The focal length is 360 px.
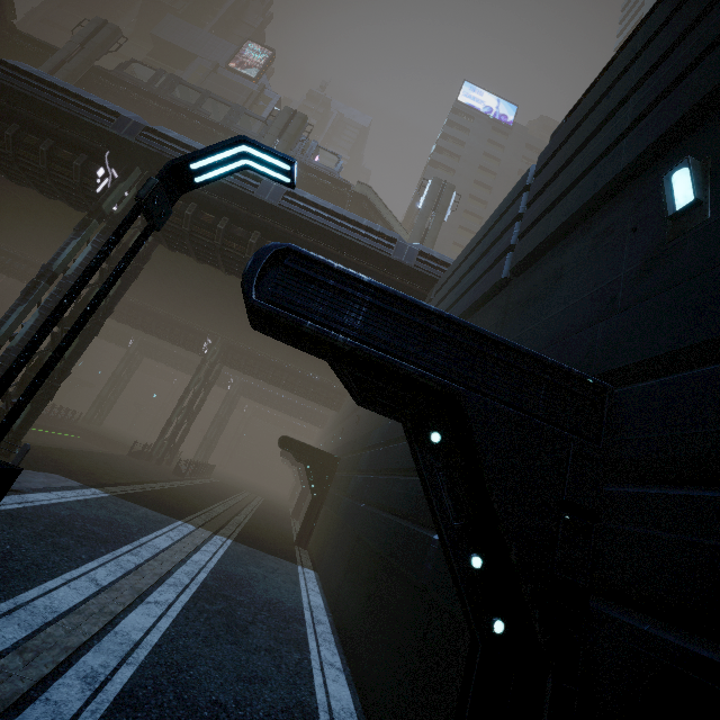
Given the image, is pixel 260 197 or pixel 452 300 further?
pixel 260 197

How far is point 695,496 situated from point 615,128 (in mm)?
5738

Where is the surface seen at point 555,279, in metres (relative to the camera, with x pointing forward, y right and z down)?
(5.91, 3.21, -1.32)

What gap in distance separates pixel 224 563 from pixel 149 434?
5974 cm

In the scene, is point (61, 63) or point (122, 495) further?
point (61, 63)

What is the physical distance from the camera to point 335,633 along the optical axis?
29.9 feet

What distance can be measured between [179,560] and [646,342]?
11467 millimetres

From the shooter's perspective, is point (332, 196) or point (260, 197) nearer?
point (260, 197)

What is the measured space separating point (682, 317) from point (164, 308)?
34.9 m

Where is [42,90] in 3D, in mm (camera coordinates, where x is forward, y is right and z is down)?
(14211, -12546, -10636)

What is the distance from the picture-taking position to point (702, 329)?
2893 mm

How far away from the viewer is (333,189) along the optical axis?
31875 mm

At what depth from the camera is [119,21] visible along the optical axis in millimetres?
62906

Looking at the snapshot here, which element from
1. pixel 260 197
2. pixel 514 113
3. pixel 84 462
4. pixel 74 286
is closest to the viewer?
pixel 74 286

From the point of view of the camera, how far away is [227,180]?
47.2 ft

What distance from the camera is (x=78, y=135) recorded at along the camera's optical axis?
14102 mm

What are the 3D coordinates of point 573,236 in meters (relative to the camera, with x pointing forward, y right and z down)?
(5.92, 3.51, -2.03)

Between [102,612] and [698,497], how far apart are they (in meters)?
8.20

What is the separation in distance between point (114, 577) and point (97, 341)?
64531 millimetres

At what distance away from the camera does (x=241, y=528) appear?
58.0 ft

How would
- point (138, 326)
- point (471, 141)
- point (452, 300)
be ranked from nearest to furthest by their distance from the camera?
1. point (452, 300)
2. point (138, 326)
3. point (471, 141)

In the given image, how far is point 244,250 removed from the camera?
14.5m

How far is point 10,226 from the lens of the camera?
26.7 metres
